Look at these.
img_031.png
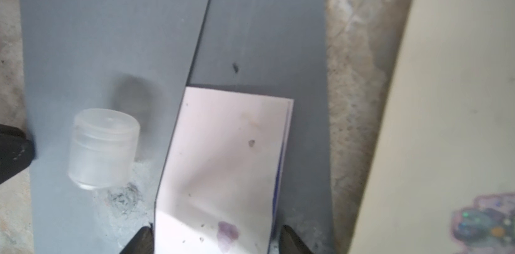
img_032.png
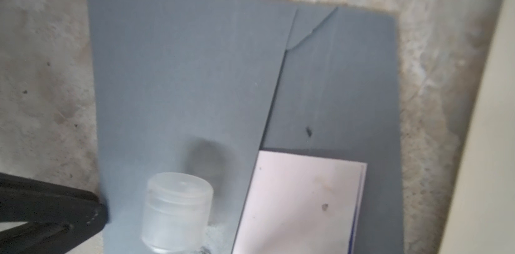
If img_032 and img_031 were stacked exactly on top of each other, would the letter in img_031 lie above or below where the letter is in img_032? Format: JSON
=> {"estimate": "above"}
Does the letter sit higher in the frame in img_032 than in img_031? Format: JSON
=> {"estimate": "no"}
